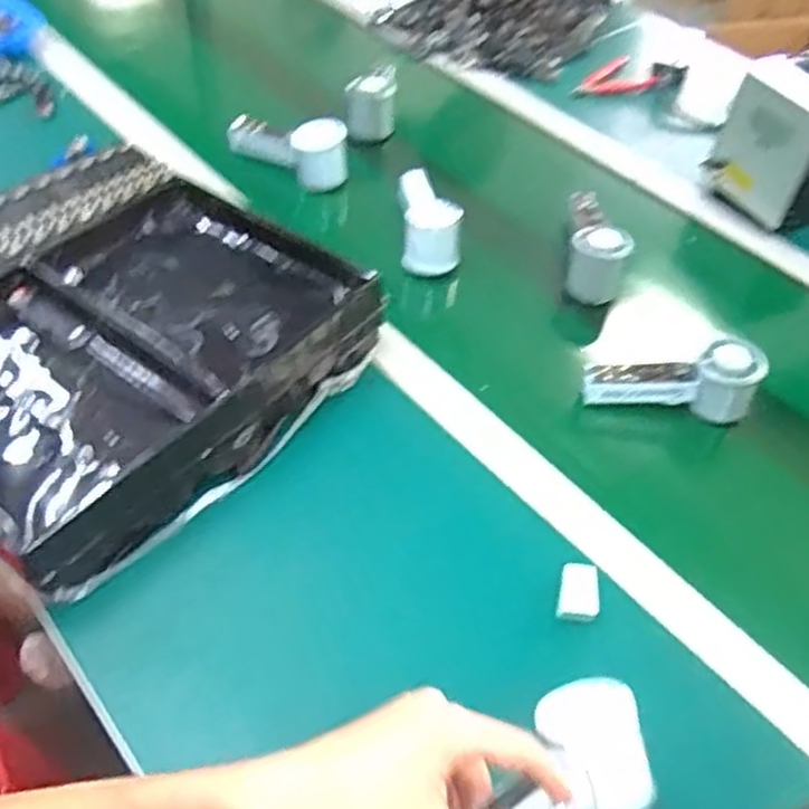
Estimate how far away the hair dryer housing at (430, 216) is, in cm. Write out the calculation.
Endpoints: (422, 168), (426, 278)
Physical span ≈ 12.1 cm
Span in pixels = √((426 − 422)² + (278 − 168)²) = 110 px
Focal length ≈ 810 px
Depth = focal length × physical span / span in pixels = 810 × 12.1 / 110 = 89.1 cm
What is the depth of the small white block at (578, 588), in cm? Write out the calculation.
Endpoints: (577, 562), (577, 621)
Physical span ≈ 4.4 cm
Span in pixels = 621 − 562 = 59 px
Depth = focal length × physical span / span in pixels = 810 × 4.4 / 59 = 60.4 cm
